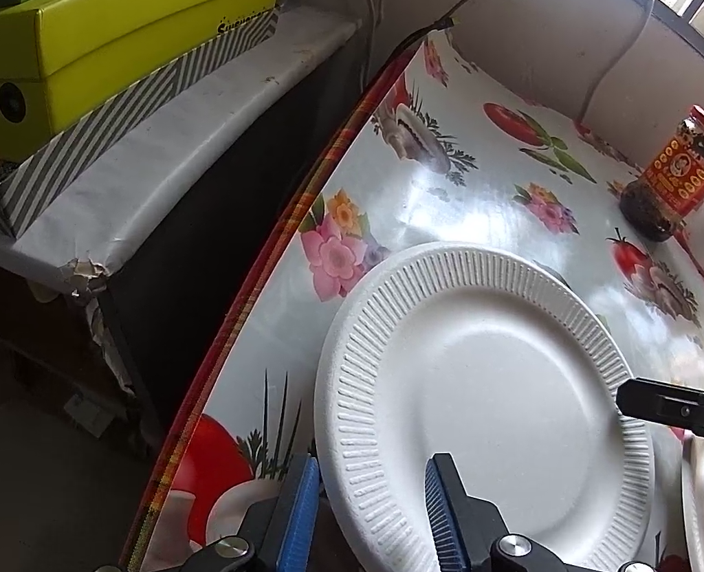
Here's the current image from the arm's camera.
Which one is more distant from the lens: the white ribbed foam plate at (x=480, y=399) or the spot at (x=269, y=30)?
the spot at (x=269, y=30)
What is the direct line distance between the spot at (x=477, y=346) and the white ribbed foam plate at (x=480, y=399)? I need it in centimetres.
~2.4 cm
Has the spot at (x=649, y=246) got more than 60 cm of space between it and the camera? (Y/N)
N
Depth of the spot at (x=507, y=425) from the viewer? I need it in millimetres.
~161 mm
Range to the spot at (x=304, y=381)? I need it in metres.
~0.153 m
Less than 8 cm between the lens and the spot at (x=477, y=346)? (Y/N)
N
